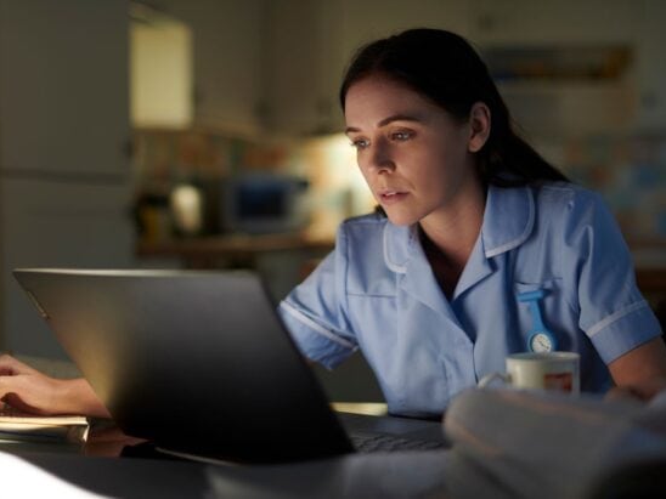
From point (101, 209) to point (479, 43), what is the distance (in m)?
2.64

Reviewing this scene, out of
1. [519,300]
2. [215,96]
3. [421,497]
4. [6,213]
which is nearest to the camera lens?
[421,497]

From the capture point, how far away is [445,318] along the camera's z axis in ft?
4.44

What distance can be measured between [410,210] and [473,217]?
0.13 m

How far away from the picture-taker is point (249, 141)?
5839 millimetres

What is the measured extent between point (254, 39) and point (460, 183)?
4.18 meters

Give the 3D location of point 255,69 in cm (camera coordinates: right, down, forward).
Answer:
(-39, -91, 549)

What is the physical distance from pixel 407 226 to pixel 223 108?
12.0 feet

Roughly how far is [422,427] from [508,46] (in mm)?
4548

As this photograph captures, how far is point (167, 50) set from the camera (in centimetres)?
445

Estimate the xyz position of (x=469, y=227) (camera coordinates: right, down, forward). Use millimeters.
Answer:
(176, -28, 1437)

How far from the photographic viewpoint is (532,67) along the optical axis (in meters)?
5.54

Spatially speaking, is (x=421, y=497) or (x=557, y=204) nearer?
(x=421, y=497)

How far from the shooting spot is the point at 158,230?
4580 mm

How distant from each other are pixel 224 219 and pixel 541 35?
177 cm

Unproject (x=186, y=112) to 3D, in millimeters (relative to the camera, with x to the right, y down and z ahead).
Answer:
(-600, -564, 4444)

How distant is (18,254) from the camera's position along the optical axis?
2.98 m

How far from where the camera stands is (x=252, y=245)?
14.5ft

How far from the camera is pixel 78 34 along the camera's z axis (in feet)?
10.7

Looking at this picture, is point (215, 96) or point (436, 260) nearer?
point (436, 260)

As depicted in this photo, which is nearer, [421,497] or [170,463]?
[421,497]

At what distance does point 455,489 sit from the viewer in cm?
78

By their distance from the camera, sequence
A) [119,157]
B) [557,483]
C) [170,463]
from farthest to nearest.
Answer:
1. [119,157]
2. [170,463]
3. [557,483]
